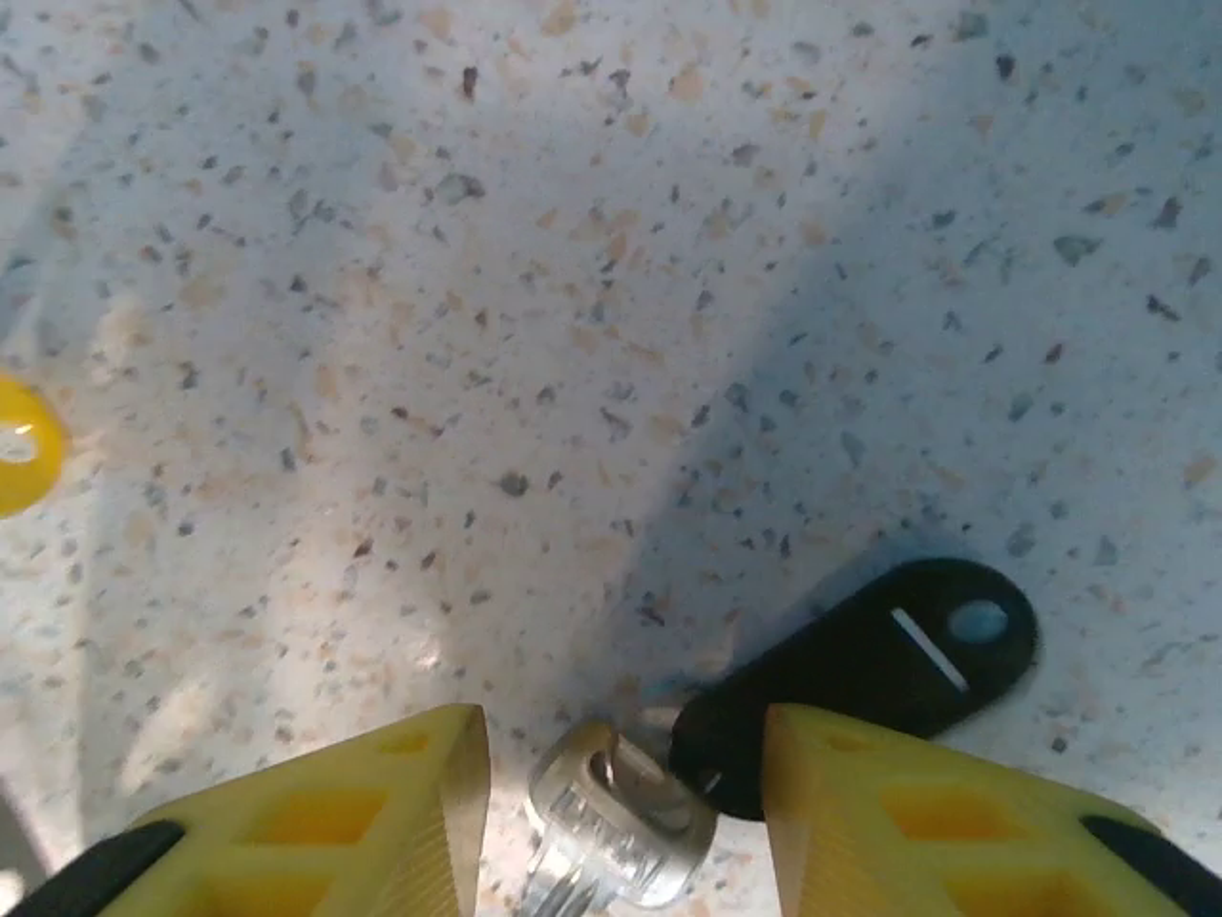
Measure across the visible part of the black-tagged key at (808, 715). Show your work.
Actual span ≈ 4.7 cm
Opposite edges: (692, 786), (1018, 590)
Apparent span = sqrt((1018 - 692)^2 + (786 - 590)^2) = 380 px
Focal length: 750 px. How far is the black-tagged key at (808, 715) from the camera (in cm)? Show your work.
Distance from the camera = focal length * actual span / apparent span = 750 * 4.7 / 380 = 9.3 cm
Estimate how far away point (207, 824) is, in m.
0.065
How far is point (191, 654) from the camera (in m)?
0.107
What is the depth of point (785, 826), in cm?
8.3
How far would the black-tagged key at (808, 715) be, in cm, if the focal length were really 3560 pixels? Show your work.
Distance from the camera = focal length * actual span / apparent span = 3560 * 4.7 / 380 = 44.0 cm
